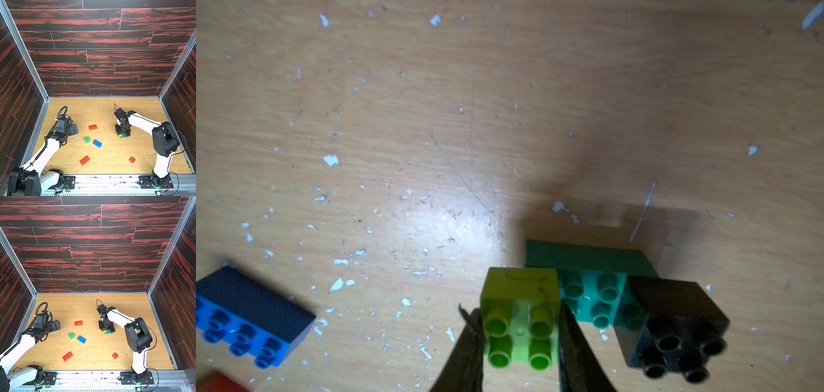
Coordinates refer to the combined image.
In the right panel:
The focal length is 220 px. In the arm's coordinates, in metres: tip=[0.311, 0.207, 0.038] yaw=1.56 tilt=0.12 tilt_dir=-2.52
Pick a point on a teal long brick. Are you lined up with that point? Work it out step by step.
Teal long brick: at (591, 291)
Where the gripper would land: (515, 319)
Gap right in the image ~ 0.036 m
Gap up in the image ~ 0.005 m
Image right, in the arm's axes = (cos(yaw), sin(yaw)) = (cos(1.56), sin(1.56)) = (0.011, 1.000)
Image up, in the arm's axes = (-sin(yaw), cos(yaw)) = (-1.000, 0.011)
Move = gap right * image right + gap up * image up = 0.036 * (0.011, 1.000) + 0.005 * (-1.000, 0.011) = (-0.005, 0.036) m
Goal = tip + move = (0.311, 0.207) + (-0.005, 0.036) = (0.306, 0.243) m
Length of the move = sqrt((-0.005)**2 + 0.036**2) = 0.036 m
Lined up (within 0.02 m)? 0.036 >= 0.02, so no
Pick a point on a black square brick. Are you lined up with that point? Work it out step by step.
Black square brick: at (678, 322)
Where the gripper would land: (515, 319)
Gap right in the image ~ 0.063 m
Gap up in the image ~ 0.010 m
Image right, in the arm's axes = (cos(yaw), sin(yaw)) = (cos(1.56), sin(1.56)) = (0.011, 1.000)
Image up, in the arm's axes = (-sin(yaw), cos(yaw)) = (-1.000, 0.011)
Move = gap right * image right + gap up * image up = 0.063 * (0.011, 1.000) + 0.010 * (-1.000, 0.011) = (-0.009, 0.063) m
Goal = tip + move = (0.311, 0.207) + (-0.009, 0.063) = (0.302, 0.270) m
Length of the move = sqrt((-0.009)**2 + 0.063**2) = 0.064 m
Lined up (within 0.02 m)? 0.064 >= 0.02, so no
